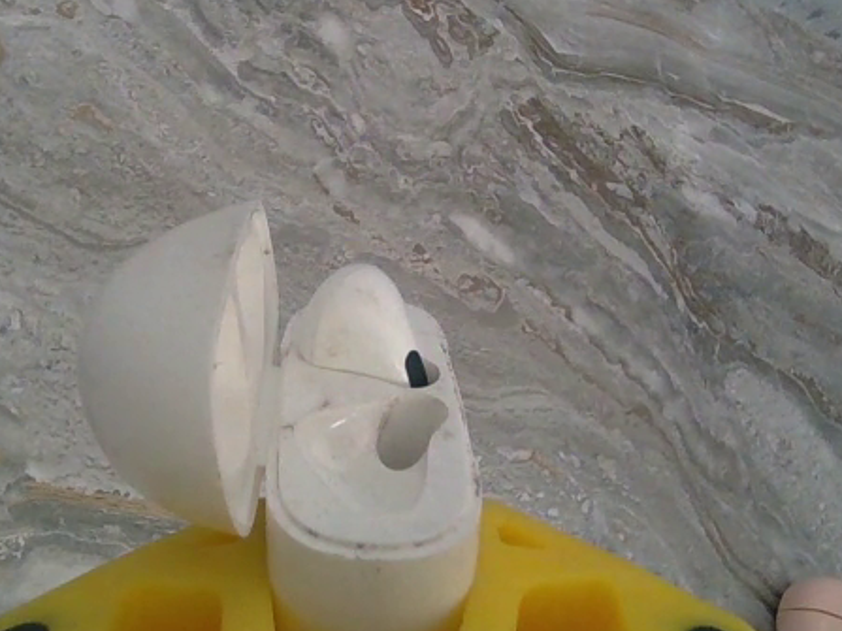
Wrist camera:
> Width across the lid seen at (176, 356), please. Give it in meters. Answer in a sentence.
The width across the lid seen at (176, 356) works out to 0.019 meters.
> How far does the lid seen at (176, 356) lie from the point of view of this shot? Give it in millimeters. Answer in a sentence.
The camera sees the lid seen at (176, 356) at a depth of 63 millimeters.
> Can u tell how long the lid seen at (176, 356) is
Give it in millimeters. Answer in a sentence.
At its longest, the lid seen at (176, 356) measures roughly 29 millimeters.
